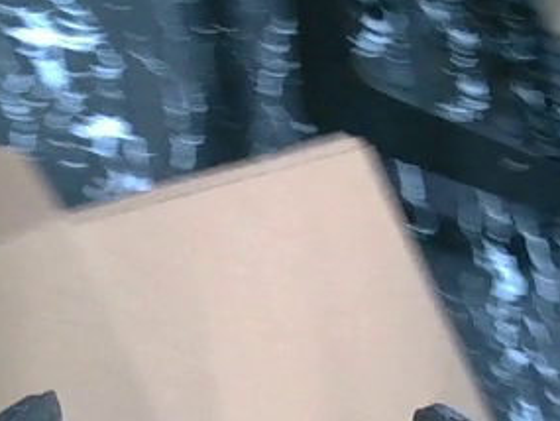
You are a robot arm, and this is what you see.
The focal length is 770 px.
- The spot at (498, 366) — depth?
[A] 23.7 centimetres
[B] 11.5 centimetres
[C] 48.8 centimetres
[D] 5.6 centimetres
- C
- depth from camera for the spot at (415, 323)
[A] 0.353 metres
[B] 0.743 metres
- A
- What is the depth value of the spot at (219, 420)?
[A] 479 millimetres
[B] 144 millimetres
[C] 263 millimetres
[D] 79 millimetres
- C
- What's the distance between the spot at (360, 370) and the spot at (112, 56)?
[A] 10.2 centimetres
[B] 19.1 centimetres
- B
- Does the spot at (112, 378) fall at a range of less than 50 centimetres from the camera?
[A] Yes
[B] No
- A
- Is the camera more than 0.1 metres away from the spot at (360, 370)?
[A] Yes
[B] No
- A
